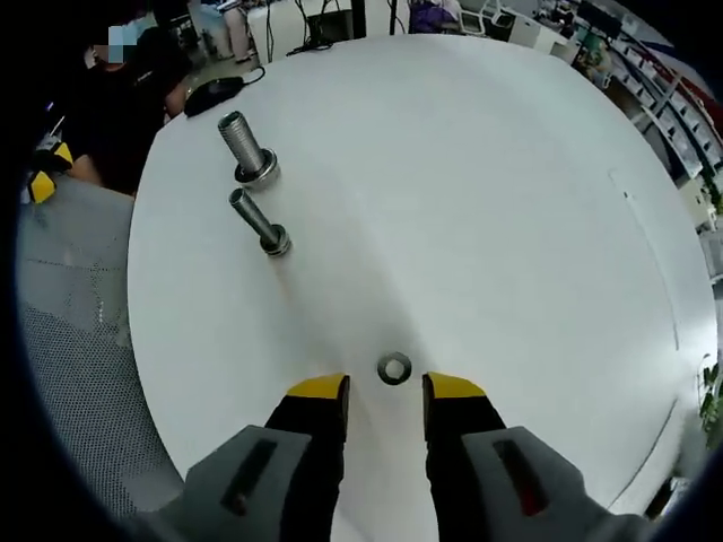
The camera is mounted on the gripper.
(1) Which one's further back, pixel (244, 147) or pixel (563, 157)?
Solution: pixel (563, 157)
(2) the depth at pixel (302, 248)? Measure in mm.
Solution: 155 millimeters
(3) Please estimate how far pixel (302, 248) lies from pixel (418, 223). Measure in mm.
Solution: 81 millimeters
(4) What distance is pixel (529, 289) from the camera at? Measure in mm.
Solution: 142 millimeters
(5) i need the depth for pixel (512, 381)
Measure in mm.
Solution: 124 millimeters
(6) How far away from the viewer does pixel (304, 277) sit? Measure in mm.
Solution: 149 millimeters
